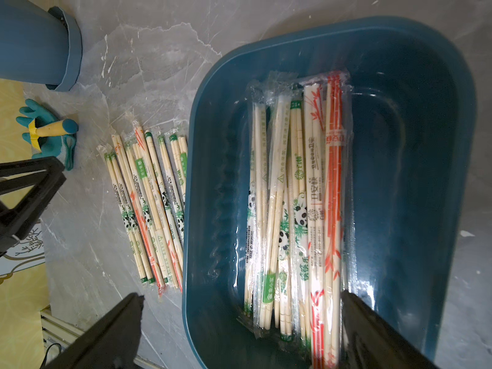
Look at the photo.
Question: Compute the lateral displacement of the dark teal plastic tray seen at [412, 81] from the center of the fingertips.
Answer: right: 10.6 cm

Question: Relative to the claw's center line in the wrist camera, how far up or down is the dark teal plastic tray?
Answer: up: 8.4 cm

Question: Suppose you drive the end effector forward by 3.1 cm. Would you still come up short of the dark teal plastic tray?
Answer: yes

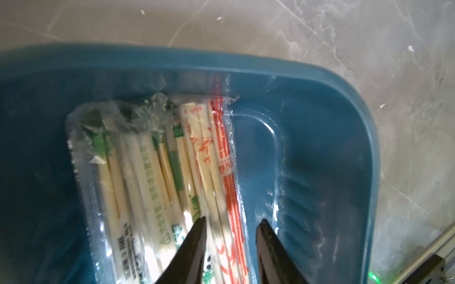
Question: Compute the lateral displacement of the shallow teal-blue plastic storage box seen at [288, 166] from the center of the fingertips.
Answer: right: 4.9 cm

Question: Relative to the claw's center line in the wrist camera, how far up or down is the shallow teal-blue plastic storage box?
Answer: up: 1.1 cm

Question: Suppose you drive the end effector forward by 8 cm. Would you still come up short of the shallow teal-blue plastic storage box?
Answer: no

